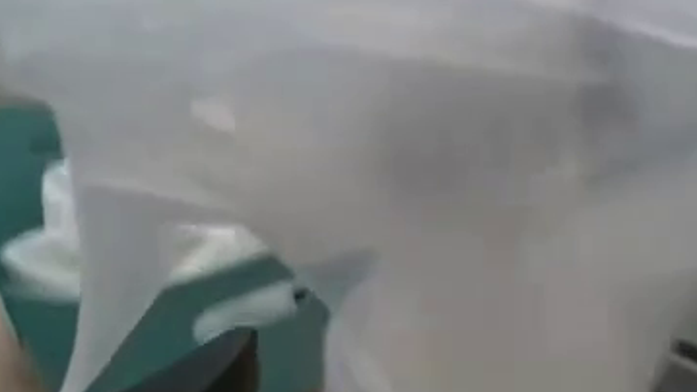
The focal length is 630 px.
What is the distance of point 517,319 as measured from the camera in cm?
7.0

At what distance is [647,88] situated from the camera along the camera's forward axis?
63 mm

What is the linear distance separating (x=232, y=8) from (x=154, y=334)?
0.681 ft

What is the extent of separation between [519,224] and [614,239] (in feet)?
0.034

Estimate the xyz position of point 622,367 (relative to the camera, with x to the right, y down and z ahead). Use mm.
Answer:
(31, 20, 70)

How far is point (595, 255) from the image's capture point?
0.068 meters

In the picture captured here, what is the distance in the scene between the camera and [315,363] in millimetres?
335

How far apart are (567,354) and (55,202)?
15.58 inches

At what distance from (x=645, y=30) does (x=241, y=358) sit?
0.068m

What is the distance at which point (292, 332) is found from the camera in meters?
0.309

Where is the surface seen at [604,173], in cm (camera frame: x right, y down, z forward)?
(2.7, -0.2, 6.7)

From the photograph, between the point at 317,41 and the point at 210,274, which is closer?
the point at 317,41

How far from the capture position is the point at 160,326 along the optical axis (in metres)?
0.256

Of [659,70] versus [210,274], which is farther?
[210,274]

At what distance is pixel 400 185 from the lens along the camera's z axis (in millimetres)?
72

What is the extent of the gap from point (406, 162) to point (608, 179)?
2.2 centimetres

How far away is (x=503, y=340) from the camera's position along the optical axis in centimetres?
7.1

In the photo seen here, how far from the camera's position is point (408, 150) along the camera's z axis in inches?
2.78

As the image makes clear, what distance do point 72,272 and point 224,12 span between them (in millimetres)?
330

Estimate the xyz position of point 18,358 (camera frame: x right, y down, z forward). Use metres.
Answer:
(-0.201, 0.099, 0.380)
